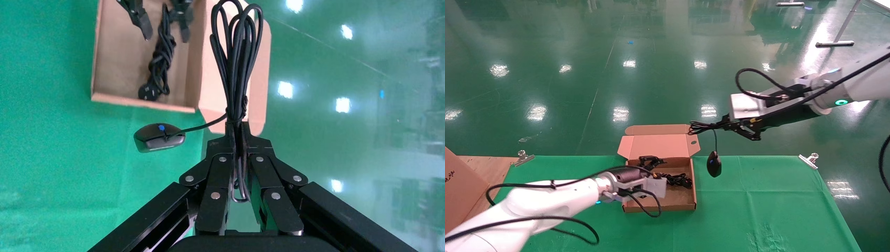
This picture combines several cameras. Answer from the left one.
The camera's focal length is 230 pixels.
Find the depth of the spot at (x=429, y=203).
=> ~1203 mm
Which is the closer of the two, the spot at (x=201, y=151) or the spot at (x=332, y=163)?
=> The spot at (x=201, y=151)
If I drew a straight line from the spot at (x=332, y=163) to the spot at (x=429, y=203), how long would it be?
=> ~908 mm
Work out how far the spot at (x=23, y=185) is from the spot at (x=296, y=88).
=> ~631 mm
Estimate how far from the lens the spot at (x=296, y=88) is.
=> ~657 mm
